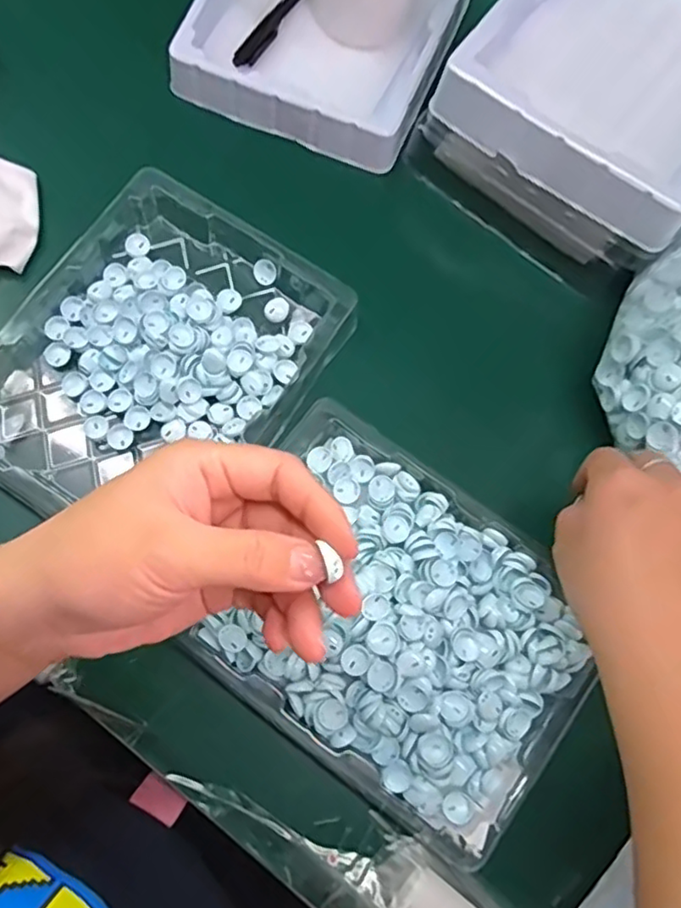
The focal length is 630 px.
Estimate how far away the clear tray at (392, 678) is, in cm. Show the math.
Opposite edges: (188, 632), (497, 846)
Actual size ≈ 21.4 cm
Size in the image = √((497 − 188)² + (846 − 632)²) = 376 px
Depth = focal length × actual size / size in the image = 630 × 21.4 / 376 = 35.9 cm
